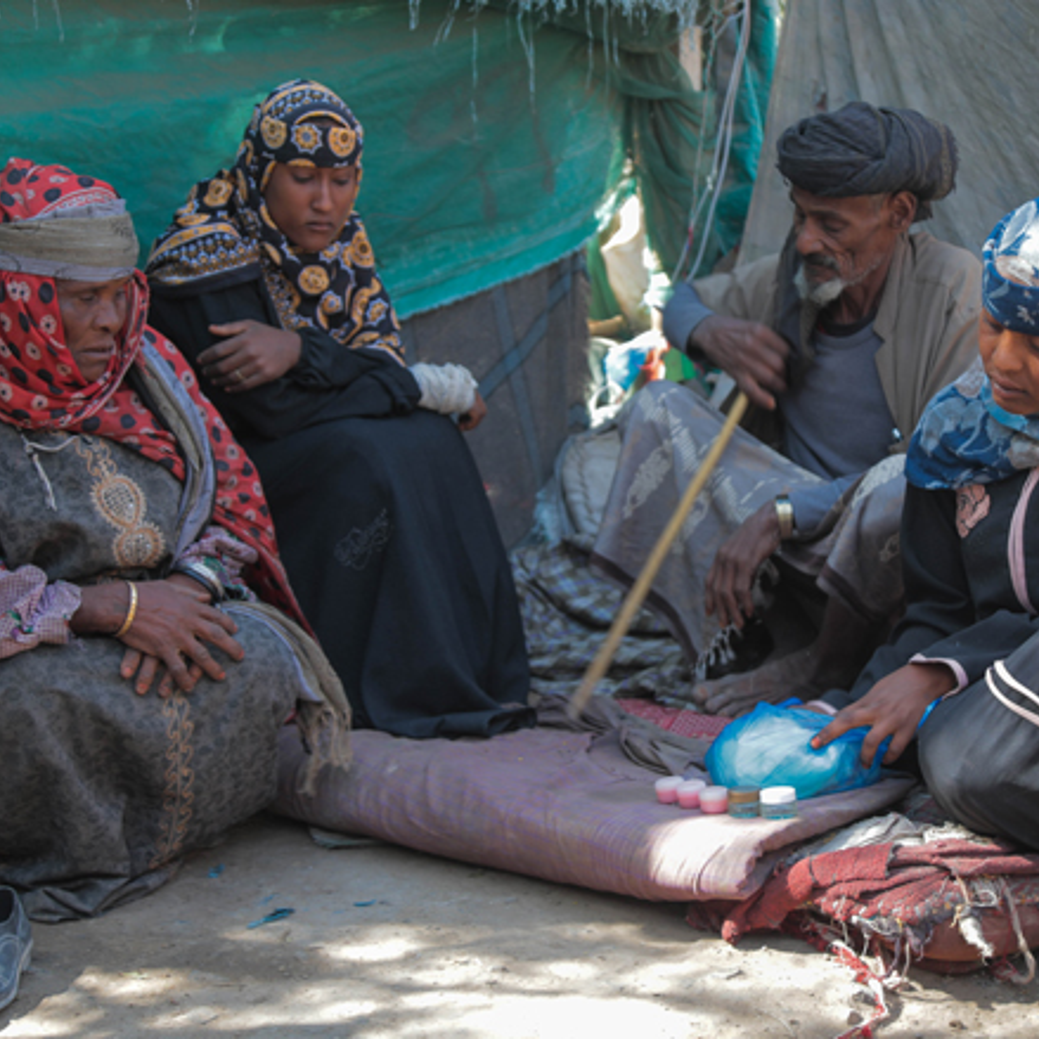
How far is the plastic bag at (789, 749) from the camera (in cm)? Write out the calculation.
Edge pixels: (710, 746), (881, 775)
Actual size: about 33.0 cm
Size in the image = sqrt((881 - 710)^2 + (775 - 746)^2) = 173 px
Focal length: about 1440 px
Depth = focal length * actual size / size in the image = 1440 * 33.0 / 173 = 274.7 cm
